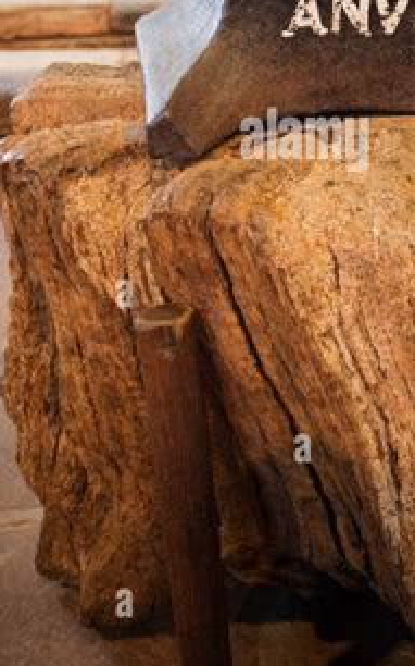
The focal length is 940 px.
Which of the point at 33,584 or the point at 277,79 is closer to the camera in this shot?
the point at 277,79

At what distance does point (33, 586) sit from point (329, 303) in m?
0.91

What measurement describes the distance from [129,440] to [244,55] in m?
0.62

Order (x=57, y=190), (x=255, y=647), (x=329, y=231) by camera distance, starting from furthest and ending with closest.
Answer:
(x=255, y=647)
(x=57, y=190)
(x=329, y=231)

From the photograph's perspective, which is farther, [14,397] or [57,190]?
[14,397]

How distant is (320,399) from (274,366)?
8cm

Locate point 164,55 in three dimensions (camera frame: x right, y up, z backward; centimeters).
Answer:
(-7, 45, -150)

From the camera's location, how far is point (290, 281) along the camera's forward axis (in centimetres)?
113

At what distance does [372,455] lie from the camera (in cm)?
118

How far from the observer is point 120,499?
157cm

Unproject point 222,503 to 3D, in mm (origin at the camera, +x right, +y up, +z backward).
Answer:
(28, -264, -1546)

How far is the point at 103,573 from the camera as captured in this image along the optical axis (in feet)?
5.27

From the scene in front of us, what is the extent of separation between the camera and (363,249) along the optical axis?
110cm

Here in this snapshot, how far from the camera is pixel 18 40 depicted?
4.27 m

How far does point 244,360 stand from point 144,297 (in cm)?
16

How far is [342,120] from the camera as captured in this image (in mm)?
1388

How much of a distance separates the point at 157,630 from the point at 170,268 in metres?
0.72

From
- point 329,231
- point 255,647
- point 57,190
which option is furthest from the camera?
point 255,647

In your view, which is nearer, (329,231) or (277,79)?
(329,231)

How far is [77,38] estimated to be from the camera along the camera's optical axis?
4256mm

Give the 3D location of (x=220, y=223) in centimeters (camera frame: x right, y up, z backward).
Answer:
(2, 14, -115)

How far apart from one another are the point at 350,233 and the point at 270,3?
454 millimetres

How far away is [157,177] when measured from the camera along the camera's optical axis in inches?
52.4
